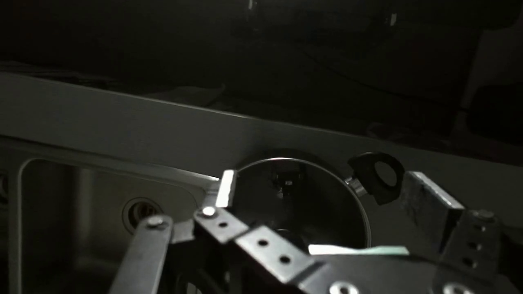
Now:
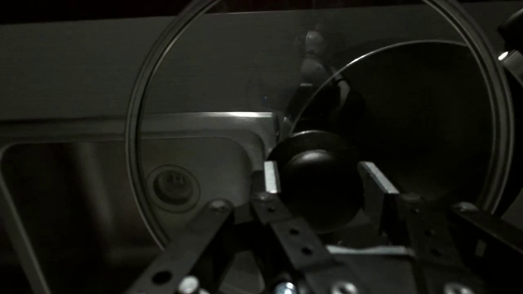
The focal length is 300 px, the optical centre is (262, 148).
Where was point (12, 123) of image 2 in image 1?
[42, 144]
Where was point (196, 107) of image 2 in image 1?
[169, 163]
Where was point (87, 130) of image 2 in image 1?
[91, 161]
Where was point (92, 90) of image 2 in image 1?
[103, 135]
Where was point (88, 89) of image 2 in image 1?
[101, 134]
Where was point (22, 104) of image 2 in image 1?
[53, 133]
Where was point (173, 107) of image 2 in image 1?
[154, 159]
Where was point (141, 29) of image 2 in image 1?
[146, 106]
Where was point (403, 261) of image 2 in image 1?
on the gripper
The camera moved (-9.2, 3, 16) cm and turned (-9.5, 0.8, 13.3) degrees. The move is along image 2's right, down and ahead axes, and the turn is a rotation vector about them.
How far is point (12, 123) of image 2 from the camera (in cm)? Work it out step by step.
Match in image 1: (42, 144)
Lens distortion: small
Corrected for the turn = (42, 144) rotated by (9.5, -0.8, -13.3) degrees = (34, 146)
Disparity in y = 146 − 123 = 23 px
Pixels from centre = 146 − 148 = -2 px
Depth = (focal length × move down − pixels from centre × move ahead) ÷ disparity = (300 × 3 − (-2) × 16) ÷ 23 = (900 − (-32)) ÷ 23 = 932 ÷ 23 = 40.5 cm
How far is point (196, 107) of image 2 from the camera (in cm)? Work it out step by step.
Match in image 1: (169, 163)
Lens distortion: small
Corrected for the turn = (169, 163) rotated by (9.5, -0.8, -13.3) degrees = (165, 135)
Disparity in x = 165 − 196 = -31 px
Pixels from centre = 165 − 262 = -97 px
Depth = (focal length × move right − pixels from centre × move ahead) ÷ disparity = (300 × (-9.2) − (-97) × 16) ÷ (-31) = (-2760 − (-1552)) ÷ (-31) = -1208 ÷ (-31) = 39.0 cm
